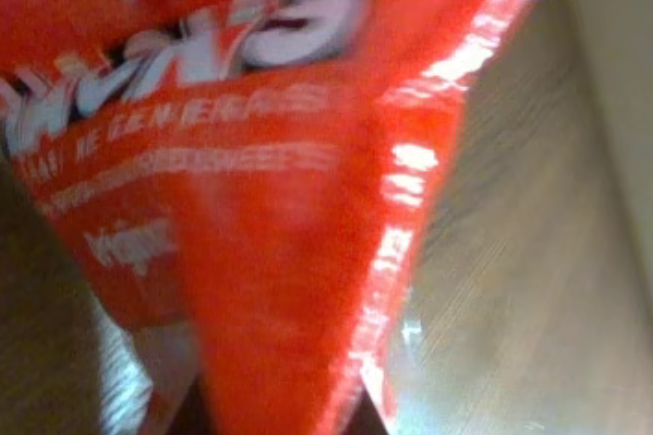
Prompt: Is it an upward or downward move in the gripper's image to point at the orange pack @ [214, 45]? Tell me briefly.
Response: Needs to go up.

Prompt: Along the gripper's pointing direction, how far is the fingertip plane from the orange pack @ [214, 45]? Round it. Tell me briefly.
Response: About 1 centimeter, forward only.

